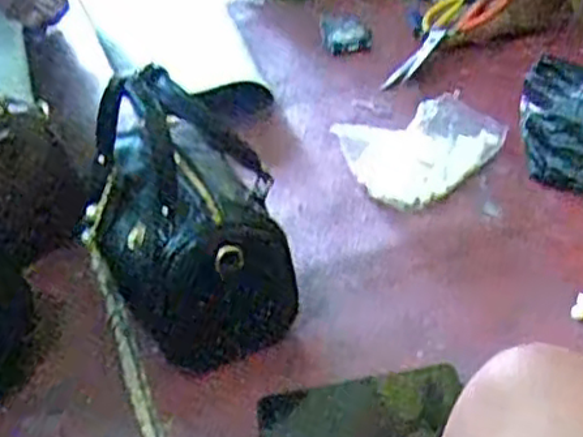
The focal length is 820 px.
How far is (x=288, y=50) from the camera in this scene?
4.238ft

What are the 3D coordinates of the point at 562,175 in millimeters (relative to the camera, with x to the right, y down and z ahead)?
(312, -50, 915)

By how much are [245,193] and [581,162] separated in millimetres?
400

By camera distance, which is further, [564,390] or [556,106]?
[556,106]

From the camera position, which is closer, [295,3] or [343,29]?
[343,29]

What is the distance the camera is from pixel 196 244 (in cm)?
70.1

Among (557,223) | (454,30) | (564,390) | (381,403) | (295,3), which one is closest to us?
(564,390)

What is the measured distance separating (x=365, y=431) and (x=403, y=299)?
0.568 feet

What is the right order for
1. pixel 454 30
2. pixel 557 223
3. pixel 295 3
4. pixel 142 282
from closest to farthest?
1. pixel 142 282
2. pixel 557 223
3. pixel 454 30
4. pixel 295 3

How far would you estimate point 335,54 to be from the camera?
4.195 feet

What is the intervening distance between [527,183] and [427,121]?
14.1cm

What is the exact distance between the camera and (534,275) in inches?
31.09

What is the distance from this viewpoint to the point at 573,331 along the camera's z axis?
0.715 m

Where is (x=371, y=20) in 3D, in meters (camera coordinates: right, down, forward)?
(0.138, -0.338, 1.415)

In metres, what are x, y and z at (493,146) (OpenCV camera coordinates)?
(0.247, -0.088, 0.984)

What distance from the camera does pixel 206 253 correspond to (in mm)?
700

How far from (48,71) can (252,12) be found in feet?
1.151

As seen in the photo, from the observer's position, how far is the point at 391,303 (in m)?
0.778

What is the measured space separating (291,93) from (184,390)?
0.595m

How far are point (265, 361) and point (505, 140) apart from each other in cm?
44.9

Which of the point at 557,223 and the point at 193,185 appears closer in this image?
the point at 193,185

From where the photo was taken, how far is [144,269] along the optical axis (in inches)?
29.48

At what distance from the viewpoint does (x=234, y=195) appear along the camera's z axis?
2.522ft
